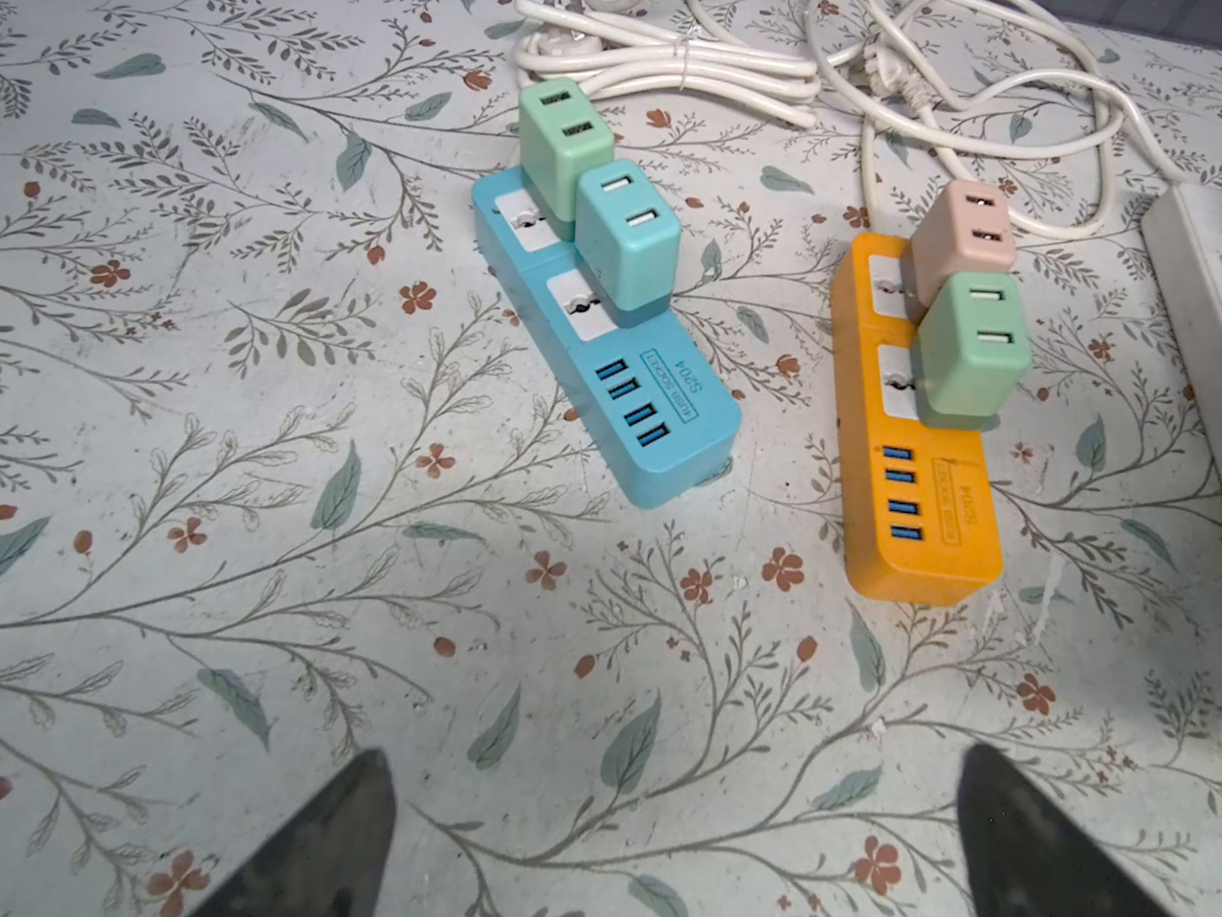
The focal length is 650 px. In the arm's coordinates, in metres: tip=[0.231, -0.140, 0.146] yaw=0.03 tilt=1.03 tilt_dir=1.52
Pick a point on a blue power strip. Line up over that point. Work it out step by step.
Blue power strip: at (657, 410)
Spot straight below the gripper: (609, 820)
Error right in the picture: about 0.011 m
Error up in the picture: about 0.128 m
Picture right, in the arm's axes = (cos(yaw), sin(yaw)) = (cos(0.03), sin(0.03)) = (1.000, 0.030)
Picture up, in the arm's axes = (-sin(yaw), cos(yaw)) = (-0.030, 1.000)
Move = error right * picture right + error up * picture up = 0.011 * (1.000, 0.030) + 0.128 * (-0.030, 1.000) = (0.007, 0.128) m
Goal = tip + move = (0.231, -0.140) + (0.007, 0.128) = (0.238, -0.012) m
Length of the move = sqrt(0.007^2 + 0.128^2) = 0.128 m
Lined up already (within 0.02 m)? 0.128 >= 0.02, so no
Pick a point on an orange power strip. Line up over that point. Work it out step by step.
Orange power strip: at (925, 553)
Spot straight below the gripper: (609, 820)
Error right in the picture: about 0.111 m
Error up in the picture: about 0.079 m
Picture right, in the arm's axes = (cos(yaw), sin(yaw)) = (cos(0.03), sin(0.03)) = (1.000, 0.030)
Picture up, in the arm's axes = (-sin(yaw), cos(yaw)) = (-0.030, 1.000)
Move = error right * picture right + error up * picture up = 0.111 * (1.000, 0.030) + 0.079 * (-0.030, 1.000) = (0.109, 0.082) m
Goal = tip + move = (0.231, -0.140) + (0.109, 0.082) = (0.340, -0.058) m
Length of the move = sqrt(0.109^2 + 0.082^2) = 0.136 m
Lined up already (within 0.02 m)? 0.136 >= 0.02, so no
